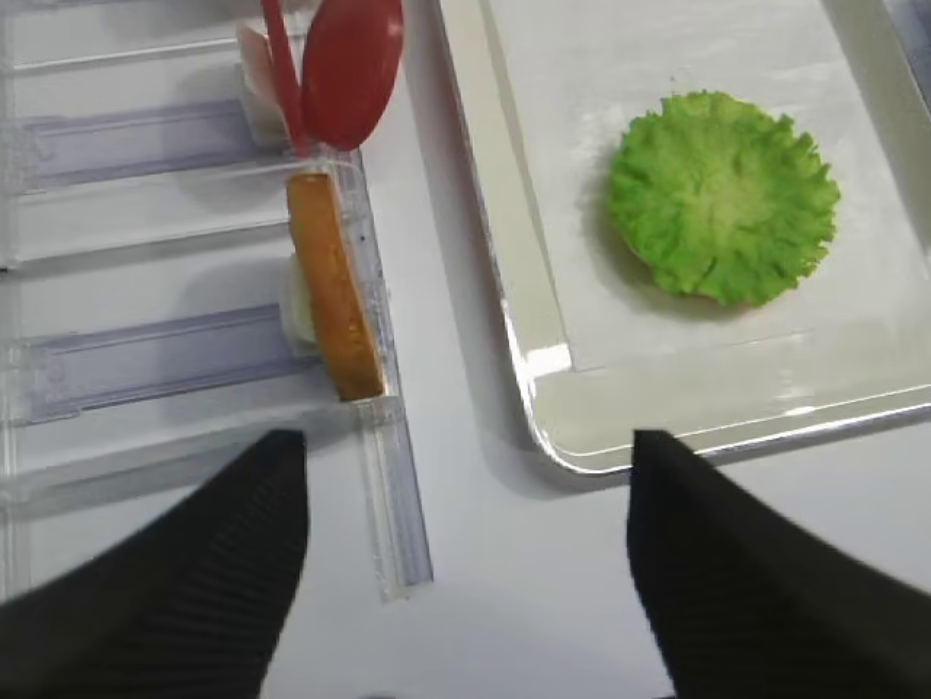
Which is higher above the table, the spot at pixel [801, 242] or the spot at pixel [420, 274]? spot at pixel [801, 242]
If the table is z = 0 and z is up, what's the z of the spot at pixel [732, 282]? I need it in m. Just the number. 0.021
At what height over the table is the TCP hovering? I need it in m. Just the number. 0.221
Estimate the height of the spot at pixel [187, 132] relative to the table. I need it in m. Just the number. 0.000
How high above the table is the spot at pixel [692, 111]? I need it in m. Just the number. 0.024
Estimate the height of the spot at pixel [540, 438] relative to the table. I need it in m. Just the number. 0.019
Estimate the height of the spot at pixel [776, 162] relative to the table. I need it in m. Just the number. 0.022
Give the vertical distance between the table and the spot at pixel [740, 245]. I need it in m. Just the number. 0.020
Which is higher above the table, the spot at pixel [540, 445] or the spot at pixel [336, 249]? spot at pixel [336, 249]
